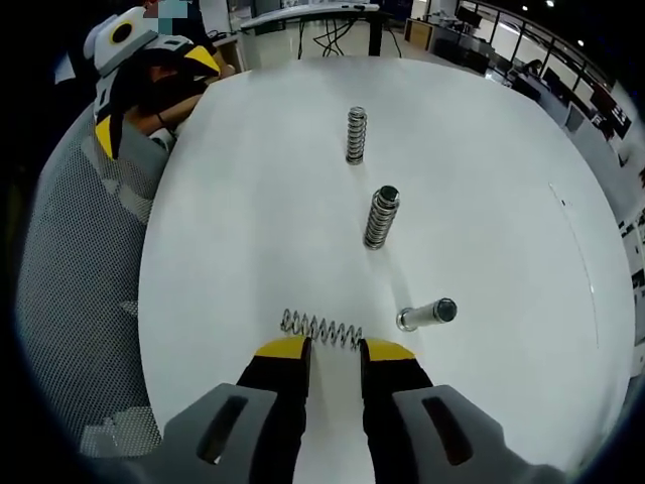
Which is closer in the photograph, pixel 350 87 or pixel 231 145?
pixel 231 145

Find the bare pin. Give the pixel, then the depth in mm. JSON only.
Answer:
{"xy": [427, 315], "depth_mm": 92}

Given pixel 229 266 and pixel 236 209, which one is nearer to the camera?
pixel 229 266

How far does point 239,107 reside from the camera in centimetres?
26.2

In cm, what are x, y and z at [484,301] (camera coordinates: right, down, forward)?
(12.5, 4.6, 13.8)

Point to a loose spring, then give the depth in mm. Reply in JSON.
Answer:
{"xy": [319, 329], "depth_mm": 136}

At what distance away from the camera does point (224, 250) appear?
16.2cm

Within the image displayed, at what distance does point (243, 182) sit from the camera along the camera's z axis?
0.627ft

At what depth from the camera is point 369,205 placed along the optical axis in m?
0.175

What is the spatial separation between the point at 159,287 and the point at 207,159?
156 millimetres

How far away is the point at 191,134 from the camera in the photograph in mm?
243

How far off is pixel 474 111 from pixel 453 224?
0.285 m

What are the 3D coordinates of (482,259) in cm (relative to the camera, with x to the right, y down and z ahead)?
(13.2, 1.2, 15.3)

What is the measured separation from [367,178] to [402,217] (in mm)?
49

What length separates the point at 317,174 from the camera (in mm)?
190

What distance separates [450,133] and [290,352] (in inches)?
11.78

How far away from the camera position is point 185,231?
17.1 centimetres

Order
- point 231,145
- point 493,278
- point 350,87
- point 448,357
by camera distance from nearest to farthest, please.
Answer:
point 448,357 < point 493,278 < point 231,145 < point 350,87

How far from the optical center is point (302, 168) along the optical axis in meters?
0.194
